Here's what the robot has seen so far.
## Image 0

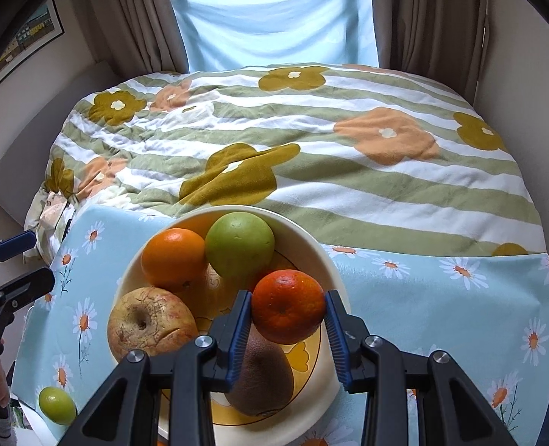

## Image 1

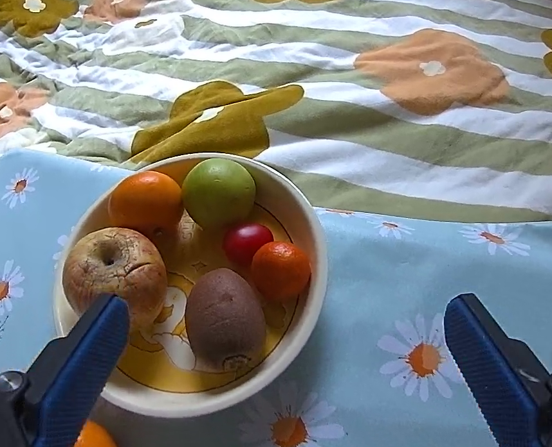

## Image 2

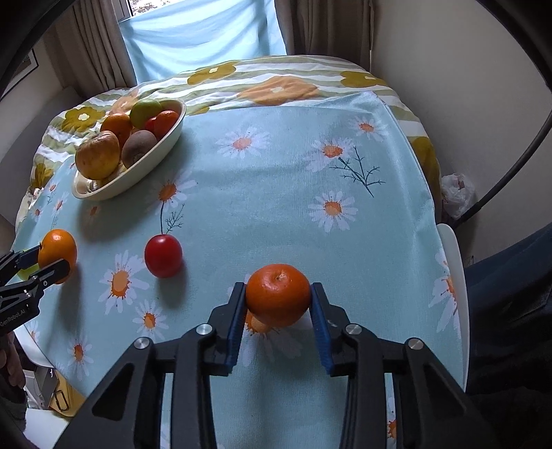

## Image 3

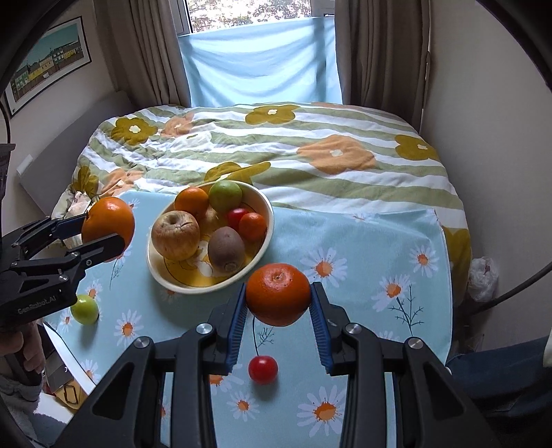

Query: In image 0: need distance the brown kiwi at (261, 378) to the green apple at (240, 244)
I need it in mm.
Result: I'd say 89 mm.
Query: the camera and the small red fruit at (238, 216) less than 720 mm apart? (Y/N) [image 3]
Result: Y.
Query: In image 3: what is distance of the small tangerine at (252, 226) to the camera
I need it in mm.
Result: I'd say 277 mm.
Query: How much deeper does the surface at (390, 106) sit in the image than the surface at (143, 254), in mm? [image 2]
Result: The surface at (390, 106) is 325 mm farther back.
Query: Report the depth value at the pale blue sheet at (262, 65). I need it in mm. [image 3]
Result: About 1094 mm.
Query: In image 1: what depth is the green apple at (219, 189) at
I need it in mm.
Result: Roughly 268 mm from the viewpoint.
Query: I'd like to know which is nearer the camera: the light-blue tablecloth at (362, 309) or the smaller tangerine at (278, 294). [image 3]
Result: The closer one is the smaller tangerine.
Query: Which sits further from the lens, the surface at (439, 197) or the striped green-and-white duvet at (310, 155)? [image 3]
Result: I'd go with the striped green-and-white duvet at (310, 155).
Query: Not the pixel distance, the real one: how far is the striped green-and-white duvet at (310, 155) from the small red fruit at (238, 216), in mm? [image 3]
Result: About 525 mm, straight-line.
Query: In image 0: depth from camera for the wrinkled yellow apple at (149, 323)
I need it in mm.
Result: The camera is 125 mm from the wrinkled yellow apple at (149, 323).
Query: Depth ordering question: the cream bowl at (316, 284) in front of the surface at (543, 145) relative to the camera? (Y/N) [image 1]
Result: Y.
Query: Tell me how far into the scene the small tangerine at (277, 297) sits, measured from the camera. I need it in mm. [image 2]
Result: Estimated at 102 mm.
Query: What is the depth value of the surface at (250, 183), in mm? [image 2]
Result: It's about 189 mm away.
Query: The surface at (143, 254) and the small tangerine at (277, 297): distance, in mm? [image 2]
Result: 136 mm
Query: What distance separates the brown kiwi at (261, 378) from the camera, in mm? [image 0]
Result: The camera is 115 mm from the brown kiwi at (261, 378).
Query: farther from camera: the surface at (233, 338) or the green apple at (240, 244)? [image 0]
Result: The green apple at (240, 244) is the more distant one.
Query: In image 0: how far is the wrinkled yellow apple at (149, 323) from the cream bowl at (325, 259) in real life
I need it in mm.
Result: ~128 mm
